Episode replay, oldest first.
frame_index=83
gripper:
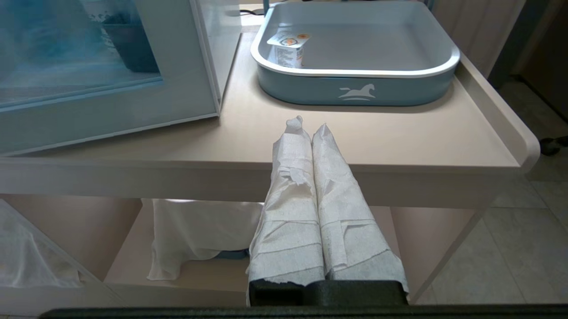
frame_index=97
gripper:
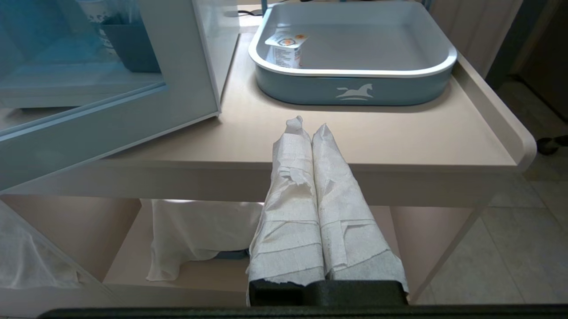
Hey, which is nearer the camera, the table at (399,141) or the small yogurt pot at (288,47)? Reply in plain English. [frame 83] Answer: The table is the nearer one.
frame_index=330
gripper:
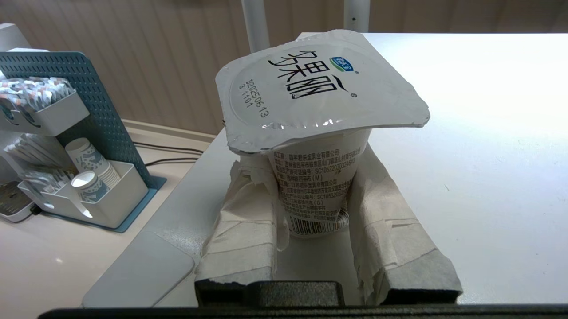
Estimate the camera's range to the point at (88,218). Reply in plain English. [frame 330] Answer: Somewhere near 0.745 metres.
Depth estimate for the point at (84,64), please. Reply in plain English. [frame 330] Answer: Looks like 0.598 metres.
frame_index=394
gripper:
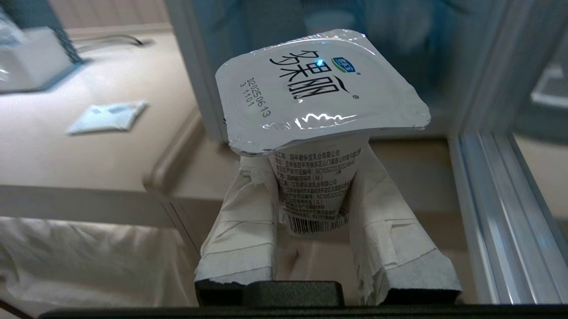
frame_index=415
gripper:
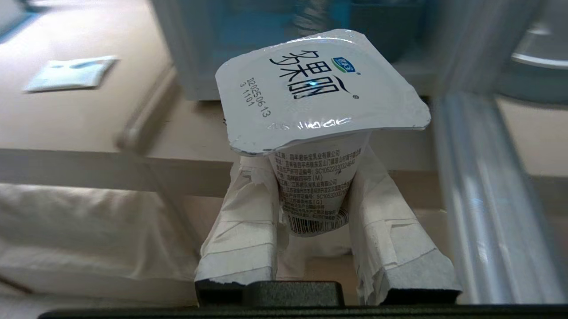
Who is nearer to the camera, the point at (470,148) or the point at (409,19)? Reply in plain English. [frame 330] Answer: The point at (470,148), I think.
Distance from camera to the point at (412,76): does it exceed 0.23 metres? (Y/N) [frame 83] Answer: Y
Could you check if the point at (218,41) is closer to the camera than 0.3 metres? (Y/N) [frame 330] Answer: N
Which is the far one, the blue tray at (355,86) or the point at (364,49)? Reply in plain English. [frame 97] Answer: The point at (364,49), it's more distant.
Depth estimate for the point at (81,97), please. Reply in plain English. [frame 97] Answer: Around 0.463 metres.
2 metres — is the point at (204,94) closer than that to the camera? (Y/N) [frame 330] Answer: Y
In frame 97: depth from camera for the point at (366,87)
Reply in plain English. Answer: That's 0.441 metres.
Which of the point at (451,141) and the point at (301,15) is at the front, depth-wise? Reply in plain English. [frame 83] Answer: The point at (451,141), by the look of it.
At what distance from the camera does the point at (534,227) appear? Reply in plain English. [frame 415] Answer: Depth: 0.207 metres.
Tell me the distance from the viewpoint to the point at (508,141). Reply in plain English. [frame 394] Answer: 0.304 metres, roughly.
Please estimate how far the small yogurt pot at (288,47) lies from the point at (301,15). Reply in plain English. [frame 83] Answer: About 0.250 metres.
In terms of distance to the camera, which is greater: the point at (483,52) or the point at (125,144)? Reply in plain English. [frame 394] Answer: I think the point at (125,144).
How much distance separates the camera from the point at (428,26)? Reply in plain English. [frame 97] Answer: Its depth is about 0.572 metres.
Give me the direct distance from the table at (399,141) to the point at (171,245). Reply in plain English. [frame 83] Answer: My estimate is 0.628 metres.
